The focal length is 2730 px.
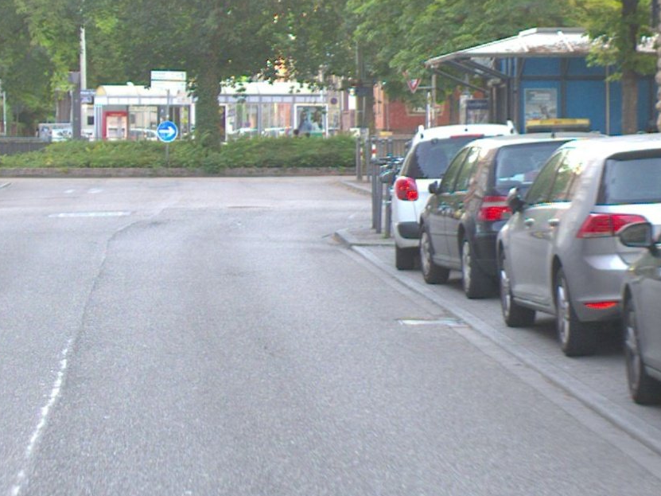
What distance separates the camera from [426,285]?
27075 mm

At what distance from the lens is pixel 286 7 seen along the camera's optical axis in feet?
255

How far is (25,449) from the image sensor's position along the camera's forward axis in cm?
1340

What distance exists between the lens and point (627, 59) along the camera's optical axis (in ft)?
168

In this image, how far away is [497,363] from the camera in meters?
18.5

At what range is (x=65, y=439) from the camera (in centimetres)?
1376

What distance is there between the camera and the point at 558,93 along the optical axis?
2095 inches

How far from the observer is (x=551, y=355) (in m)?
18.9

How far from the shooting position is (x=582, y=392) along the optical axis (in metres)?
16.7

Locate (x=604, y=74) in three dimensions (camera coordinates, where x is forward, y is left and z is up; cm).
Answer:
(5319, -536, 337)

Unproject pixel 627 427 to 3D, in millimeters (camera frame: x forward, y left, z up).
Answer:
(14742, -1601, -957)
